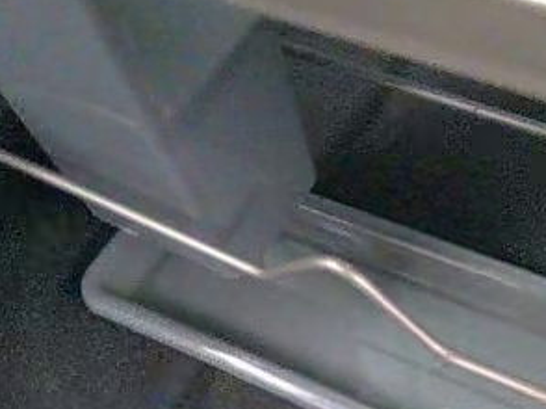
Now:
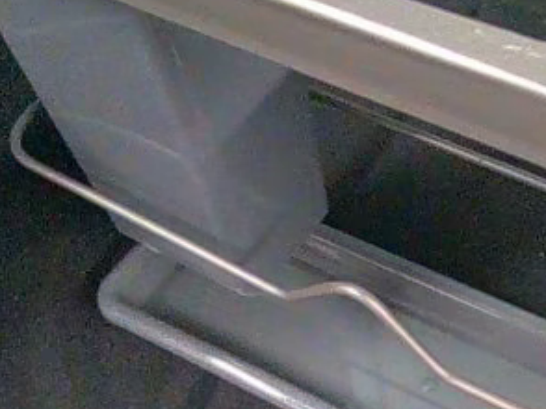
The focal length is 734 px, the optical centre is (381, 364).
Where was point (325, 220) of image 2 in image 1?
[314, 189]
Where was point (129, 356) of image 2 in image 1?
[120, 348]
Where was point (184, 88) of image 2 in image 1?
[130, 46]
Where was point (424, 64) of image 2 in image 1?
out of view
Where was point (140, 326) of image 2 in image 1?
[128, 317]
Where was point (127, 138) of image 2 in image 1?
[81, 111]
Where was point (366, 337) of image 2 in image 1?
[371, 316]
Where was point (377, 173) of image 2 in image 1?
[374, 139]
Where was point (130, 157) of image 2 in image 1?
[89, 132]
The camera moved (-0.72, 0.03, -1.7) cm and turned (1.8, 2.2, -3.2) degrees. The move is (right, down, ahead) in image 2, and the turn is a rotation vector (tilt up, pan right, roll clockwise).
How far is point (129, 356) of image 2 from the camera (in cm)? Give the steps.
Same point in image 1: (120, 348)
Lens distortion: small
Without the rotation = (120, 348) rotated by (-1.8, -2.2, 3.2) degrees = (89, 355)
Parallax in x = 89 - 129 = -40 px
Pixels from centre = 89 - 381 = -292 px
Depth = (focal length × move right - pixels from centre × move ahead) / parallax = (734 × (-0.72) - (-292) × (-1.7)) / (-40) = (-528.48 - 496.4) / (-40) = -1024.88 / (-40) = 25.6 cm
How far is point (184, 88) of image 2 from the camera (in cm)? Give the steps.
Same point in image 1: (130, 46)
Lens distortion: small
Without the rotation = (130, 46) rotated by (-1.8, -2.2, 3.2) degrees = (119, 55)
Parallax in x = 119 - 184 = -65 px
Pixels from centre = 119 - 381 = -262 px
Depth = (focal length × move right - pixels from centre × move ahead) / parallax = (734 × (-0.72) - (-262) × (-1.7)) / (-65) = (-528.48 - 445.4) / (-65) = -973.88 / (-65) = 15.0 cm
